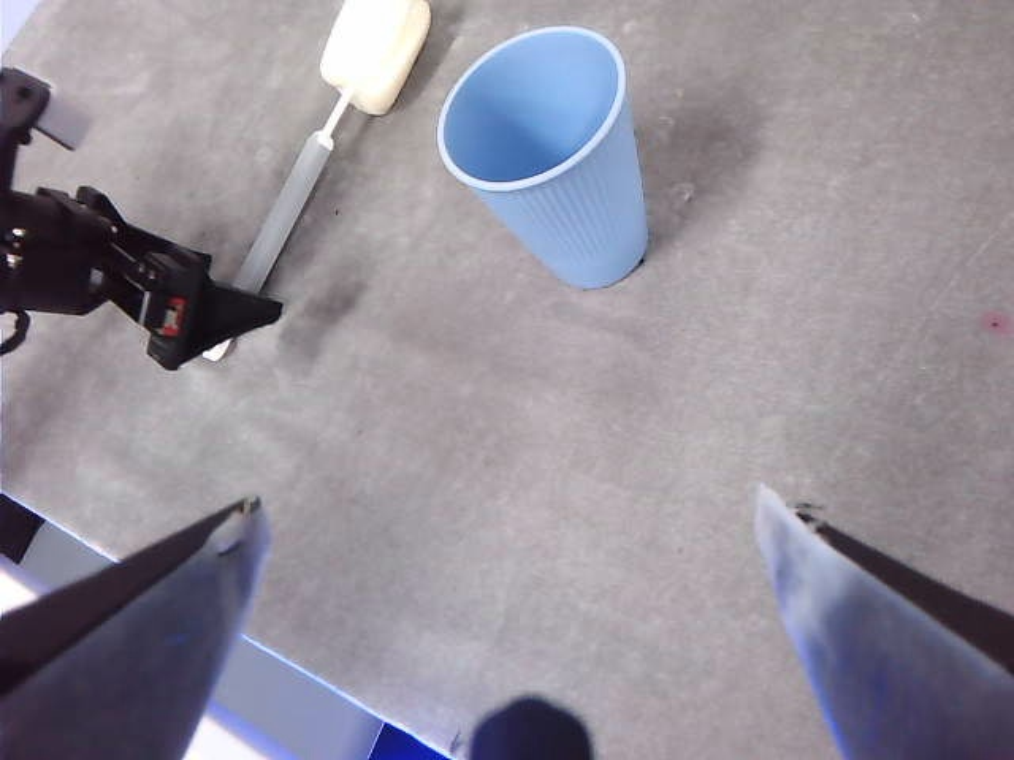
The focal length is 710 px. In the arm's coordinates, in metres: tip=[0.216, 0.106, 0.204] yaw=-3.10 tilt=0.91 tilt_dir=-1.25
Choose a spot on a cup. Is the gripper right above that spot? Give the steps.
Cup: pixel (547, 151)
Where the gripper would land: (674, 652)
Error right in the image ≈ -0.032 m
Error up in the image ≈ 0.234 m
Image right, in the arm's axes = (cos(yaw), sin(yaw)) = (cos(-3.10), sin(-3.10)) = (-0.999, -0.042)
Image up, in the arm's axes = (-sin(yaw), cos(yaw)) = (0.042, -0.999)
Move = error right × image right + error up × image up = -0.032 × (-0.999, -0.042) + 0.234 × (0.042, -0.999) = (0.042, -0.232) m
New position = tip + move = (0.216, 0.106) + (0.042, -0.232) = (0.258, -0.126) m
Length of the move = √(0.042² + (-0.232)²) = 0.236 m
Lined up (within 0.02 m)? 0.236 ≥ 0.02, so no
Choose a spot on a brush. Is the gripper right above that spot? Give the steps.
Brush: pixel (293, 198)
Where the gripper would land: (674, 652)
Error right in the image ≈ -0.220 m
Error up in the image ≈ 0.289 m
Image right, in the arm's axes = (cos(yaw), sin(yaw)) = (cos(-3.10), sin(-3.10)) = (-0.999, -0.042)
Image up, in the arm's axes = (-sin(yaw), cos(yaw)) = (0.042, -0.999)
Move = error right × image right + error up × image up = -0.220 × (-0.999, -0.042) + 0.289 × (0.042, -0.999) = (0.232, -0.279) m
New position = tip + move = (0.216, 0.106) + (0.232, -0.279) = (0.448, -0.173) m
Length of the move = √(0.232² + (-0.279)²) = 0.363 m
Lined up (within 0.02 m)? 0.363 ≥ 0.02, so no
